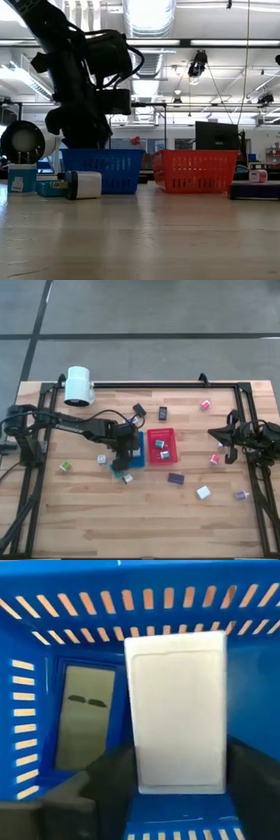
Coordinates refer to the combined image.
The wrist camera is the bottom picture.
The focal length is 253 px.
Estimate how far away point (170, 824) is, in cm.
12.3
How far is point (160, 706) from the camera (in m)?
0.10
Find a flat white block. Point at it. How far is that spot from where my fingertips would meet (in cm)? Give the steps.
Where the fingertips would meet: at (181, 746), depth ≈ 11.0 cm
Flat white block: at (176, 711), depth ≈ 9.5 cm
Forward = object depth - fingertip depth = 9.5 - 11.0 = -1.5 cm
Right of the fingertips ≈ -0.3 cm
Down from the fingertips ≈ -1.5 cm
Distance = √(forward² + right² + down²) = √((-1.5)² + (-0.3)² + (-1.5)²) = 2.1 cm
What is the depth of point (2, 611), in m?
0.09
